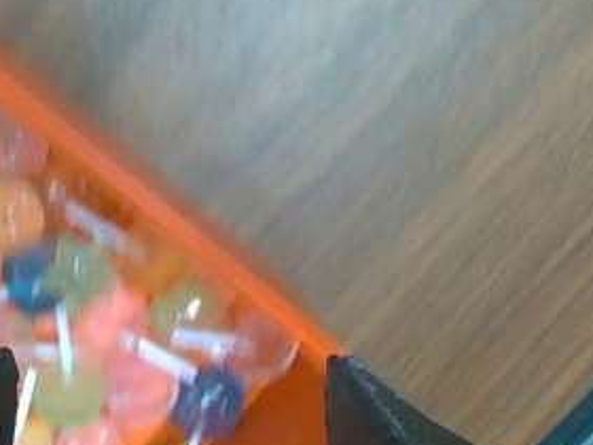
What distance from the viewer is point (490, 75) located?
251 mm

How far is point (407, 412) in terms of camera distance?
113 mm

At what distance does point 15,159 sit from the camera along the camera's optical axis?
8.05 inches

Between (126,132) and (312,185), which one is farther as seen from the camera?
(312,185)

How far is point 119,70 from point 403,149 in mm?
87

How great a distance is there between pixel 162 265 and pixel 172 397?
0.042 meters

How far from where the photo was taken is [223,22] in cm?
22.0

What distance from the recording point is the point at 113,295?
0.737 ft

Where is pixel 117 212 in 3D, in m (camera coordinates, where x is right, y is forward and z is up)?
(-0.049, 0.220, 0.003)

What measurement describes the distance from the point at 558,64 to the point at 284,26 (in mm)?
88

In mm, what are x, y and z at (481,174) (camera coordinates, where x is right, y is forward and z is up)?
(56, 261, 15)

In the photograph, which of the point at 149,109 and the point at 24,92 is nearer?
the point at 24,92

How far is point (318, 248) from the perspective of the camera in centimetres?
25.1

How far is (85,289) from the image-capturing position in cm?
22.1

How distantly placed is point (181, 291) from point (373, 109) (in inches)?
3.01

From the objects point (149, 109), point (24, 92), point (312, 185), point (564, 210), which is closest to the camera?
point (24, 92)

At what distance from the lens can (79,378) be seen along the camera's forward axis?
0.230m

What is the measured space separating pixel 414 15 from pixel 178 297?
0.104 metres

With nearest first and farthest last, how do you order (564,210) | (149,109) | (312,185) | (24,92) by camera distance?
(24,92) → (149,109) → (312,185) → (564,210)

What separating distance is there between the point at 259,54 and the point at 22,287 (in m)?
0.090

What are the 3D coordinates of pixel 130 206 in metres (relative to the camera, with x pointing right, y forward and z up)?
(-0.045, 0.218, 0.004)

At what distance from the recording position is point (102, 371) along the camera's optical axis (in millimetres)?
232

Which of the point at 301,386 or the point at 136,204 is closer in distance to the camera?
the point at 136,204
